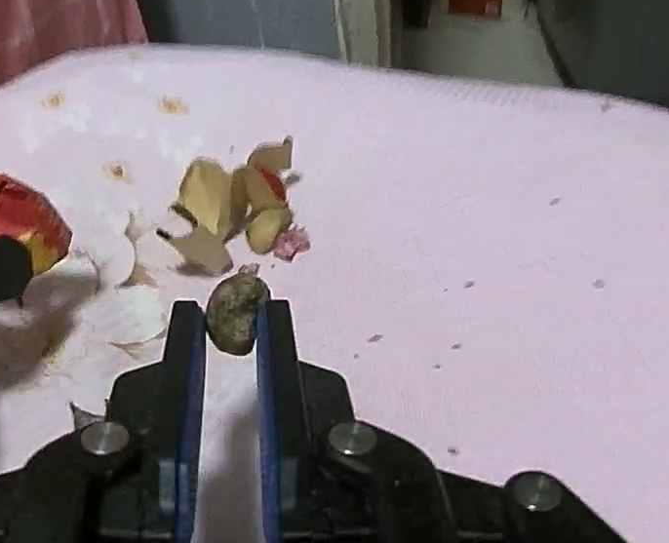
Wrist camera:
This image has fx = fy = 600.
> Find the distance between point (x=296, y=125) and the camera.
Approximately 10.3 inches
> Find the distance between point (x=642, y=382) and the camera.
Approximately 5.9 inches
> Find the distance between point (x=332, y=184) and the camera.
Approximately 9.1 inches
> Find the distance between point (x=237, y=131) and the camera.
Approximately 10.3 inches
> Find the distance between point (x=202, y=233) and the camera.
Approximately 7.9 inches
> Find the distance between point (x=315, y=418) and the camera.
Approximately 3.6 inches
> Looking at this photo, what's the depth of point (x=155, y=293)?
Approximately 7.8 inches
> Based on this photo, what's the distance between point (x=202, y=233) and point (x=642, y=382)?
Approximately 5.9 inches
